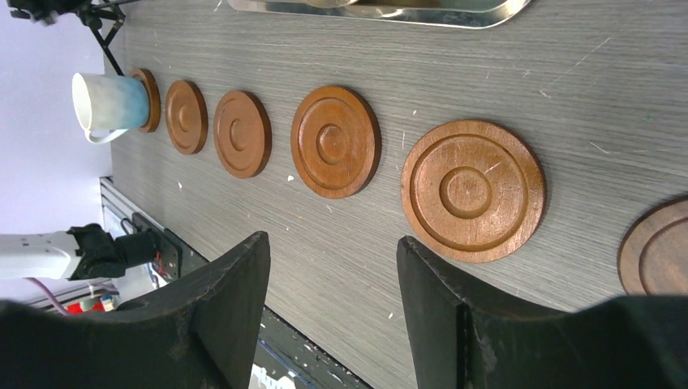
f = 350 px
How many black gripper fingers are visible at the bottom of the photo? Two.
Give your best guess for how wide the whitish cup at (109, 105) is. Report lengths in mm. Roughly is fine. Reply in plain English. Around 113 millimetres across.
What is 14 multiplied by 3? 42.
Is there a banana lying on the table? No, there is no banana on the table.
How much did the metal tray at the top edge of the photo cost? Can't tell from a photo.
